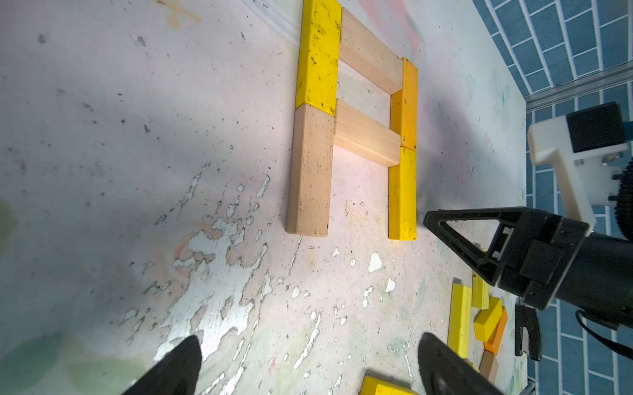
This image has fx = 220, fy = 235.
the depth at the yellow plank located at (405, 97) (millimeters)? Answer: 236 mm.
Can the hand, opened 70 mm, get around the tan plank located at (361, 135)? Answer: Yes.
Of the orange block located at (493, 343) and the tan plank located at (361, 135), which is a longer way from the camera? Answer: The orange block.
